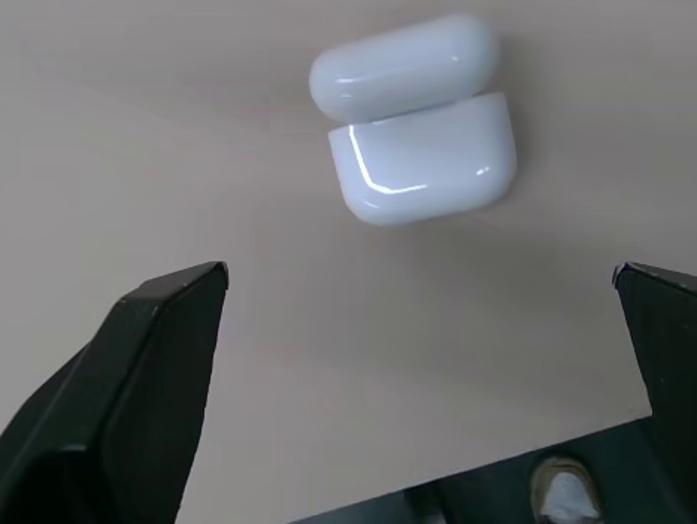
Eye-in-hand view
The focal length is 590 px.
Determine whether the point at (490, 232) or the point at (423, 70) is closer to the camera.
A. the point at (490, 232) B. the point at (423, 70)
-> B.
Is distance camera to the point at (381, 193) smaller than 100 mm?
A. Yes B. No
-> B.
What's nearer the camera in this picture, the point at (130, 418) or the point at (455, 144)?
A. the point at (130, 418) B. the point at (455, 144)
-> A.
